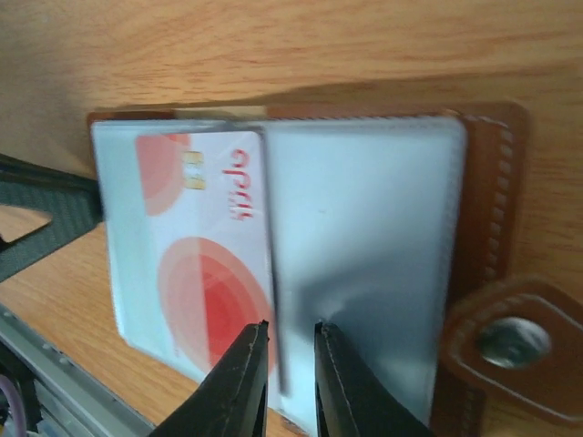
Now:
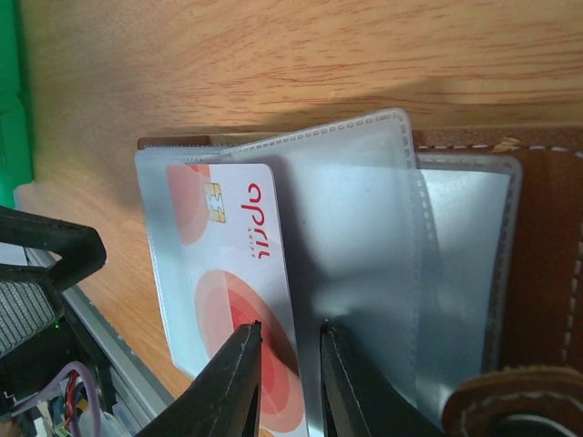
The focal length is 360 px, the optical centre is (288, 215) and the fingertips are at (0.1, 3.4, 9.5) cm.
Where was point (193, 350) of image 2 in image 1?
[151, 325]
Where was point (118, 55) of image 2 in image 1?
[55, 35]
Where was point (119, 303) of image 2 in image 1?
[49, 305]
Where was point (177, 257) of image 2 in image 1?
[138, 230]
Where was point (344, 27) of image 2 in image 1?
[302, 15]
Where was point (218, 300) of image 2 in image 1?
[187, 268]
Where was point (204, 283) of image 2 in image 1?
[172, 252]
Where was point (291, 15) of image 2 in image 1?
[251, 3]
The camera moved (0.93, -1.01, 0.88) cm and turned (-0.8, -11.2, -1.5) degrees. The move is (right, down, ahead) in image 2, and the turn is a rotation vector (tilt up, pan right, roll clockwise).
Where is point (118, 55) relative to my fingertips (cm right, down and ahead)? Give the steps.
Match in image 1: (55, 35)
Lens distortion: small
Corrected for the turn = (55, 35) rotated by (0.8, 11.2, 1.5) degrees = (148, 42)
Parallax in x = 148 - 118 = 30 px
Pixels from centre = 148 - 288 = -140 px
Depth = (focal length * move right - pixels from centre * move ahead) / parallax = (360 * 0.93 - (-140) * 0.88) / 30 = (334.8 - (-123.2)) / 30 = 458 / 30 = 15.3 cm
Right of the camera = (x - centre x) * depth / focal length = (118 - 288) * 15.3 / 360 = -7.2 cm
Down from the camera = (y - centre y) * depth / focal length = (55 - 215) * 15.3 / 360 = -6.8 cm
Offset = (right, down, depth) - fingertips = (-7.2, -6.8, 15.3) - (0.1, 3.4, 9.5) = (-7.3, -10.2, 5.8) cm
Between the fingers? no
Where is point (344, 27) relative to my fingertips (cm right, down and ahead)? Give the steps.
Match in image 1: (302, 15)
Lens distortion: small
Corrected for the turn = (302, 15) rotated by (0.8, 11.2, 1.5) degrees = (380, 4)
Parallax in x = 380 - 344 = 36 px
Pixels from centre = 380 - 288 = 92 px
Depth = (focal length * move right - pixels from centre * move ahead) / parallax = (360 * 0.93 - 92 * 0.88) / 36 = (334.8 - 80.96) / 36 = 253.84 / 36 = 7.1 cm
Right of the camera = (x - centre x) * depth / focal length = (344 - 288) * 7.1 / 360 = 1.1 cm
Down from the camera = (y - centre y) * depth / focal length = (27 - 215) * 7.1 / 360 = -3.7 cm
Offset = (right, down, depth) - fingertips = (1.1, -3.7, 7.1) - (0.1, 3.4, 9.5) = (1.0, -7.1, -2.4) cm
Between the fingers? no
